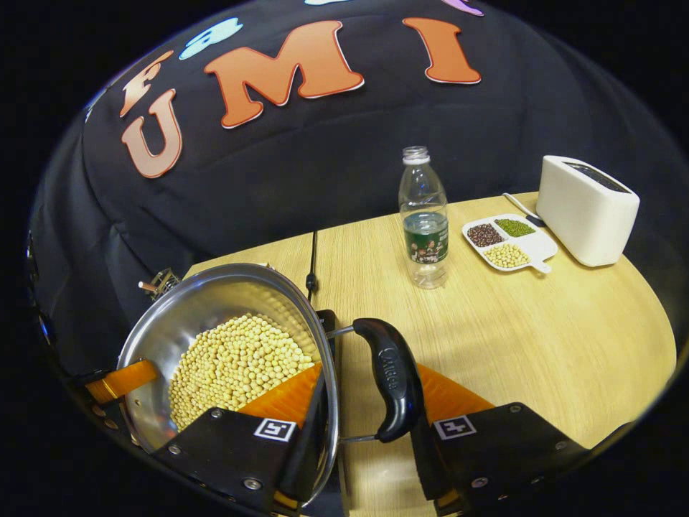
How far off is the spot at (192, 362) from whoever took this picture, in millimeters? Around 202 mm.
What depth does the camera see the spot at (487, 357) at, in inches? Estimated at 8.5 in.
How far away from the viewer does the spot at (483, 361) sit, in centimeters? Its depth is about 21.6 cm.
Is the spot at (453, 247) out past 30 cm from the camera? Yep
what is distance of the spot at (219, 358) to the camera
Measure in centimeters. 19.7 cm from the camera.
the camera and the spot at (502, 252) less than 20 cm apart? Nope
